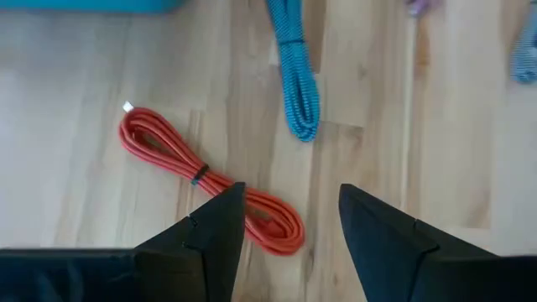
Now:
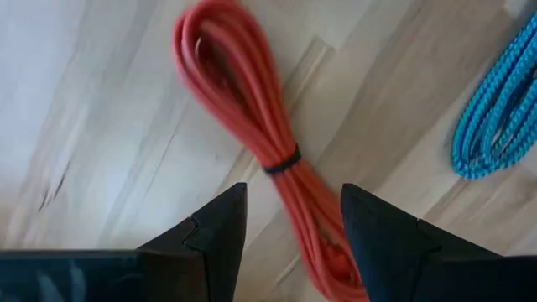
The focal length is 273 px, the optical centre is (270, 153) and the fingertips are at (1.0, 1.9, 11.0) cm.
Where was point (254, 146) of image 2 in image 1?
[183, 170]
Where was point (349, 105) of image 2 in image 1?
[226, 133]
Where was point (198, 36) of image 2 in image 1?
[132, 129]
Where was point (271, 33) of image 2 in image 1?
[168, 116]
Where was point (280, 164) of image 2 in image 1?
[197, 174]
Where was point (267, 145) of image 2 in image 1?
[188, 168]
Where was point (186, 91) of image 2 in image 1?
[134, 158]
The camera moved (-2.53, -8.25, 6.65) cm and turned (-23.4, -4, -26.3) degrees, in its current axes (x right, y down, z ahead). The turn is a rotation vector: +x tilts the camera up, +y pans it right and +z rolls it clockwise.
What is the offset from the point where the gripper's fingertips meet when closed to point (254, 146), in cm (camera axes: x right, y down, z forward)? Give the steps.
Same point in image 1: (183, 170)
Lens distortion: small
With the camera's turn undone = (183, 170) rotated by (23.4, 4, 26.3) degrees = (225, 19)
Shift in y = 19 − 146 = -127 px
Pixels from centre = 19 − 153 = -134 px
Depth = (focal length × move down − pixels from centre × move ahead) / shift = (273 × (-8.25) − (-134) × 6.65) / (-127) = (-2252.25 − (-891.1)) / (-127) = -1361.15 / (-127) = 10.7 cm
Right of the camera = (x − centre x) × depth / focal length = (254 − 270) × 10.7 / 273 = -0.6 cm
Down from the camera = (y − centre y) × depth / focal length = (146 − 153) × 10.7 / 273 = -0.3 cm
Offset = (right, down, depth) − fingertips = (-0.6, -0.3, 10.7) − (1.0, 1.9, 11.0) = (-1.6, -2.2, -0.3) cm
Would closing now pinch that exact spot? no
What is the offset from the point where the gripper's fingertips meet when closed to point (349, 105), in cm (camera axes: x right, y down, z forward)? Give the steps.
Same point in image 1: (226, 133)
Lens distortion: small
With the camera's turn undone = (226, 133) rotated by (23.4, 4, 26.3) degrees = (283, -1)
Shift in y = -1 − 105 = -106 px
Pixels from centre = -1 − 153 = -154 px
Depth = (focal length × move down − pixels from centre × move ahead) / shift = (273 × (-8.25) − (-154) × 6.65) / (-106) = (-2252.25 − (-1024.1)) / (-106) = -1228.15 / (-106) = 11.6 cm
Right of the camera = (x − centre x) × depth / focal length = (349 − 270) × 11.6 / 273 = 3.4 cm
Down from the camera = (y − centre y) × depth / focal length = (105 − 153) × 11.6 / 273 = -2.0 cm
Offset = (right, down, depth) − fingertips = (3.4, -2.0, 11.6) − (1.0, 1.9, 11.0) = (2.4, -3.9, 0.6) cm
Would closing now pinch that exact spot? no
